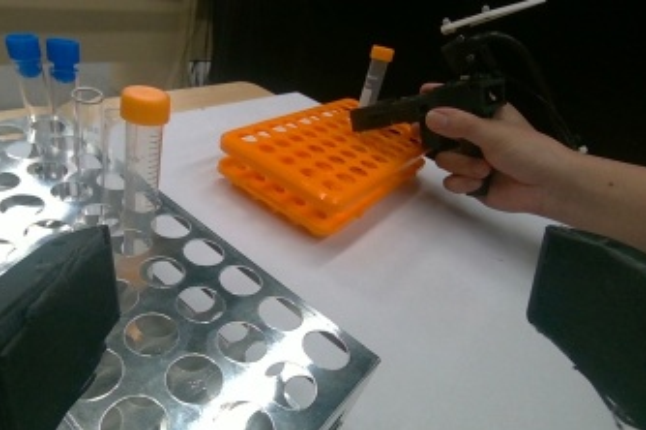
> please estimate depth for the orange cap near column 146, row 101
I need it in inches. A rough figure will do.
7 in
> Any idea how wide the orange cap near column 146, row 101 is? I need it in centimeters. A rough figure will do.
2 cm
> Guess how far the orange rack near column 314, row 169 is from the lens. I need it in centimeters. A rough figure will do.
35 cm
